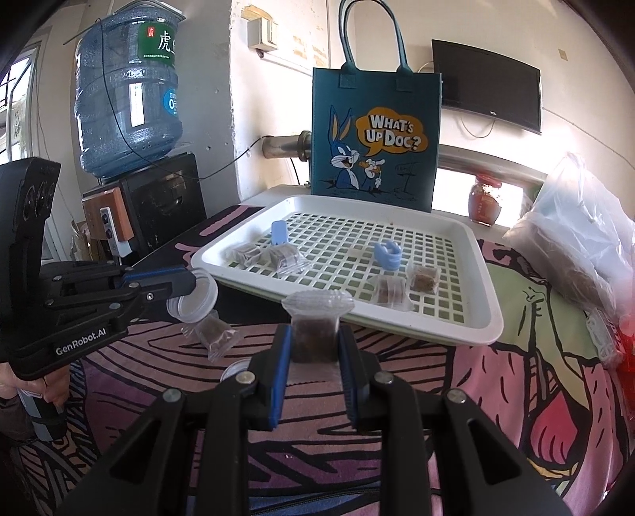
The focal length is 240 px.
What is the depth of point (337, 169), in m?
0.458
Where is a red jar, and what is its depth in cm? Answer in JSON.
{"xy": [483, 205], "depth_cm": 39.3}
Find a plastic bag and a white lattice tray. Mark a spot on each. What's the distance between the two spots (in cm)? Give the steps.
Plastic bag: at (316, 312), depth ≈ 11.5 cm
White lattice tray: at (336, 233), depth ≈ 33.5 cm
Offset in the image plane ≈ 7.4 cm
Depth offset = 33.5 - 11.5 = 22.0 cm
Straight-line distance = sqrt(offset in the image plane^2 + depth offset^2) = sqrt(7.4^2 + 22.0^2) = 23.2 cm
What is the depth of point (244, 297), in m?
0.239
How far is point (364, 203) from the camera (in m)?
0.373
